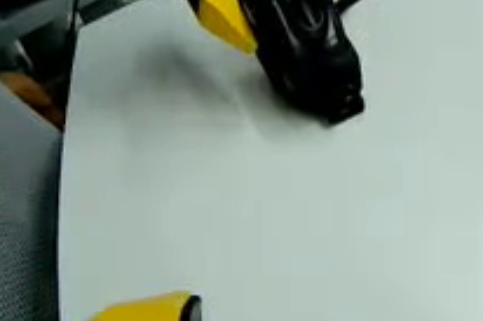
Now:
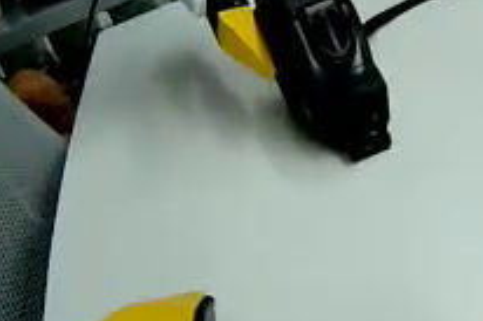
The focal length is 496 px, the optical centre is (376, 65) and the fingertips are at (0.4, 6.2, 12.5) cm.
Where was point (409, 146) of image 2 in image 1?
[383, 119]
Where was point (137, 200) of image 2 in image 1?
[135, 183]
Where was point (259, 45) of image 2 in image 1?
[240, 21]
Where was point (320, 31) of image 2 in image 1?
[296, 9]
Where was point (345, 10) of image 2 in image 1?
out of view
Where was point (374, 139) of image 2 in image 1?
[350, 104]
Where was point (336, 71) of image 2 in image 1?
[312, 44]
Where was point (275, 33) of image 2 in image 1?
[255, 10]
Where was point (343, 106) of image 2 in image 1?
[321, 78]
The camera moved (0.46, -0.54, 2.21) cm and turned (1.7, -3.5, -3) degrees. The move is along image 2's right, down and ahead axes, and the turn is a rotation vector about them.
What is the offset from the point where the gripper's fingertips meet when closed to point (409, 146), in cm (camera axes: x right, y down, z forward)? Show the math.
In image 1: (383, 119)
Lens distortion: too large to triangulate
Estimated depth: about 25.5 cm
Right of the camera = (x - centre x) * depth / focal length = (409 - 376) * 25.5 / 496 = 1.7 cm
Down from the camera = (y - centre y) * depth / focal length = (146 - 65) * 25.5 / 496 = 4.2 cm
From the fingertips = (right, down, depth) - fingertips = (1.7, 4.2, 25.5) - (0.4, 6.2, 12.5) = (1.3, -2.0, 13.0) cm
Between the fingers? no
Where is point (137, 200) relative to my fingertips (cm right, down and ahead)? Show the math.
In image 1: (135, 183)
Lens distortion: large, but it mostly cancels out here
Without the rotation = (135, 183) rotated by (-1.7, 3.5, 3) degrees = (164, 183)
Shift in x = 164 - 137 = 27 px
Pixels from centre = 164 - 376 = -212 px
Depth = (focal length * move right - pixels from centre * move ahead) / shift = (496 * 0.46 - (-212) * 2.21) / 27 = (228.16 - (-468.52)) / 27 = 696.68 / 27 = 25.8 cm
Right of the camera: about -13.9 cm
Down from the camera: about 7.8 cm
From the fingertips = (right, down, depth) - fingertips = (-13.9, 7.8, 25.8) - (0.4, 6.2, 12.5) = (-14.3, 1.6, 13.3) cm
Between the fingers? no
